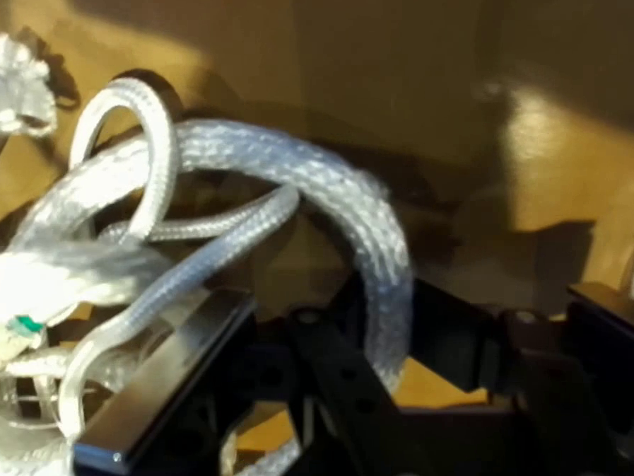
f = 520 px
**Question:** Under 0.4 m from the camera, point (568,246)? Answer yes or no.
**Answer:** yes

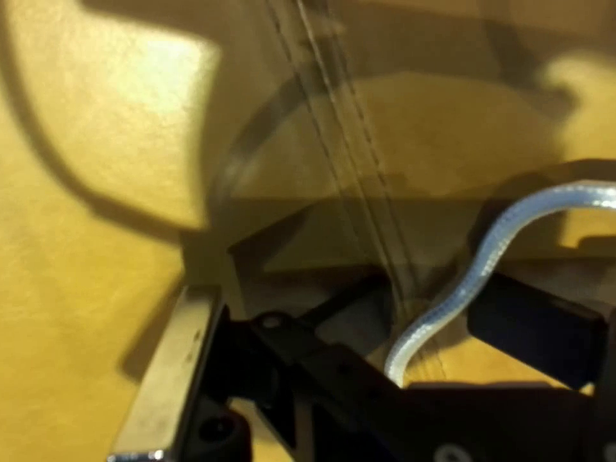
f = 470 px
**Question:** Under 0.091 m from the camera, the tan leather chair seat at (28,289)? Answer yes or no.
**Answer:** no

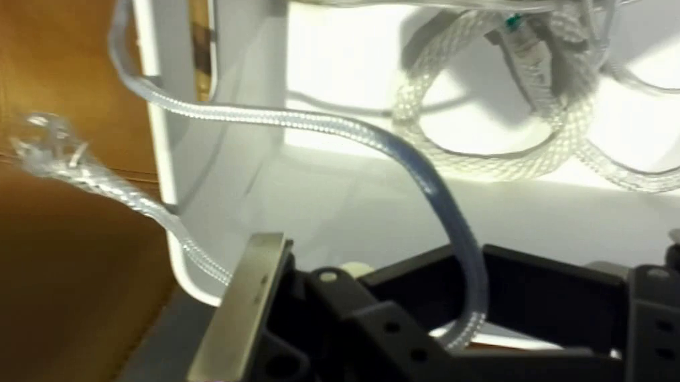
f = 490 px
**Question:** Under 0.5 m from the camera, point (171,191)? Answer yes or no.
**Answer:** yes

